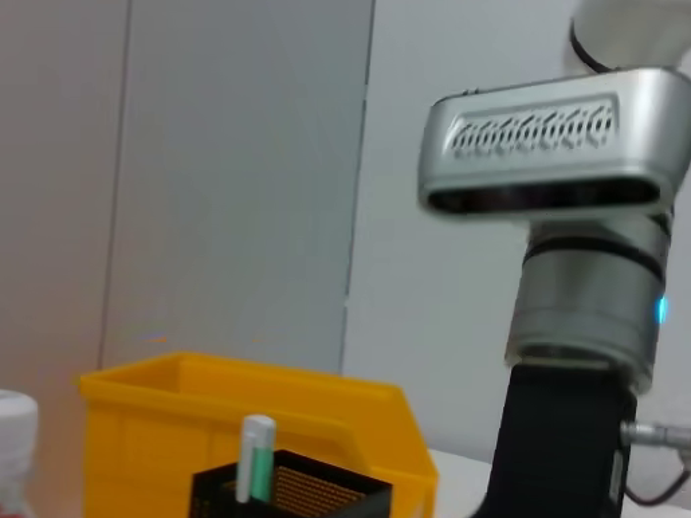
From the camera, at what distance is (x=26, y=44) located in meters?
0.52

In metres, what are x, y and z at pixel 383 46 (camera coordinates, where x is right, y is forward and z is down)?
(0.044, 0.963, -0.252)

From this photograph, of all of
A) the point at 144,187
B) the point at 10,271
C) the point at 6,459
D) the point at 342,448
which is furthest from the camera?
the point at 144,187

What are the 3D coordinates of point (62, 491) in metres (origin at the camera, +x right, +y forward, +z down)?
(-0.205, 0.597, 0.169)

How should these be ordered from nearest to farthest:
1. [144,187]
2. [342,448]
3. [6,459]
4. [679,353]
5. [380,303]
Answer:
1. [6,459]
2. [342,448]
3. [144,187]
4. [679,353]
5. [380,303]

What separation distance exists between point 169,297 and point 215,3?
0.26 m

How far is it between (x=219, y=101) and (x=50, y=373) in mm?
279

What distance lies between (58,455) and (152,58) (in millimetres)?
305

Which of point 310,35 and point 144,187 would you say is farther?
point 310,35

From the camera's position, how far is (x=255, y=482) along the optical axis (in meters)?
0.37

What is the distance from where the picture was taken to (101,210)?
600mm

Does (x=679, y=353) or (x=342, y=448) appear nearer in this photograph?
(x=342, y=448)

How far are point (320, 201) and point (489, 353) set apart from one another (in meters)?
0.25

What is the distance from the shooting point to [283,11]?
2.616 ft

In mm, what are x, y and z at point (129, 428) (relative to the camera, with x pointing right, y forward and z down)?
(-136, 519, 107)

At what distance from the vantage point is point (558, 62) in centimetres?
88.4

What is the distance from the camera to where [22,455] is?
217 mm

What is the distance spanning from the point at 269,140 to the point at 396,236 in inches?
9.04

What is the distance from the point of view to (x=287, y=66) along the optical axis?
0.81m

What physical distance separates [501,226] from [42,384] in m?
0.53

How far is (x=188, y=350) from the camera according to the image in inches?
28.13

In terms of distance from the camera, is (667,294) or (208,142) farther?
(667,294)

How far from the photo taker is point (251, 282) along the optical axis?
0.80 m
